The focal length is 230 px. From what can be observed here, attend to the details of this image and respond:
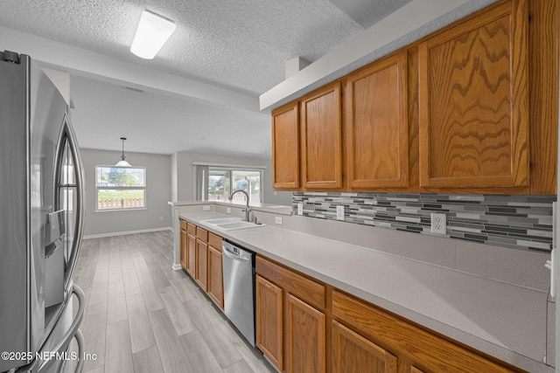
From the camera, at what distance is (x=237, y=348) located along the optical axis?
6.23 ft

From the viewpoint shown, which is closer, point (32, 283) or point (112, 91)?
point (32, 283)

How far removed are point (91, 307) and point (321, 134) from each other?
3.10 meters

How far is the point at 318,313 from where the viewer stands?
1.24 meters

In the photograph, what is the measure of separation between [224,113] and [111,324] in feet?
10.3

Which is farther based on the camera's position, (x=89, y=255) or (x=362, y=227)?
(x=89, y=255)

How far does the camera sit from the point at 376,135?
1364mm

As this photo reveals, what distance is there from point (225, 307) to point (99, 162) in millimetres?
6034

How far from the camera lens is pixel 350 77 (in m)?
1.50

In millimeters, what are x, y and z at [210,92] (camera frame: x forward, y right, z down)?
(2746, -832, -1130)

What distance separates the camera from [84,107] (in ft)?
10.9

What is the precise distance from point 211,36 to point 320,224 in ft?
5.75

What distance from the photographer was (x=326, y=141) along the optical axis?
1.69 metres

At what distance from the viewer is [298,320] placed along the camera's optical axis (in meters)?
1.37

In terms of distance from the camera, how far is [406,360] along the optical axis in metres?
0.88

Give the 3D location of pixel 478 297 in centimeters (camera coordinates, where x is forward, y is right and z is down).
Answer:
(94, 81, 46)

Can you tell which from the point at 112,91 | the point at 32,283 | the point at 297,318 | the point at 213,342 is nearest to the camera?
the point at 32,283

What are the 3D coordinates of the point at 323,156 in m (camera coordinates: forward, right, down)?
(1.72, 0.32, -0.22)

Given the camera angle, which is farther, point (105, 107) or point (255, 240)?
point (105, 107)

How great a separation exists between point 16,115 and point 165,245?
17.1 feet

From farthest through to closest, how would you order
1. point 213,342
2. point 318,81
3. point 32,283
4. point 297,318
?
point 213,342 → point 318,81 → point 297,318 → point 32,283

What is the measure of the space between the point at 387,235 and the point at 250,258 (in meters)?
1.00

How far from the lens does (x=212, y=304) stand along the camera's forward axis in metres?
2.61
